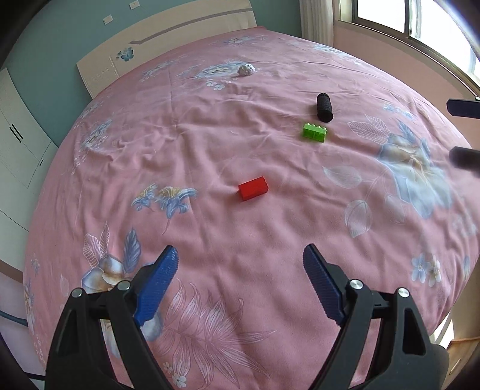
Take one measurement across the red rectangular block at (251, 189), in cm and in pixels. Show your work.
Physical size ≈ 4.3 cm
Endpoints: (239, 194), (266, 183)
Size in pixels = √((266 - 239)² + (194 - 183)²) = 29 px
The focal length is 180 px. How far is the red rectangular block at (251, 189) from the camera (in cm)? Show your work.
Depth = focal length × physical size / size in pixels = 180 × 4.3 / 29 = 26.7 cm
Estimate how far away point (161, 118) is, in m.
0.462
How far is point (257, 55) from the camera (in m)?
0.641
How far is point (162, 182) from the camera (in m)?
0.318
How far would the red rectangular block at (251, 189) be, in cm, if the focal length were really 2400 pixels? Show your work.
Depth = focal length × physical size / size in pixels = 2400 × 4.3 / 29 = 355.9 cm
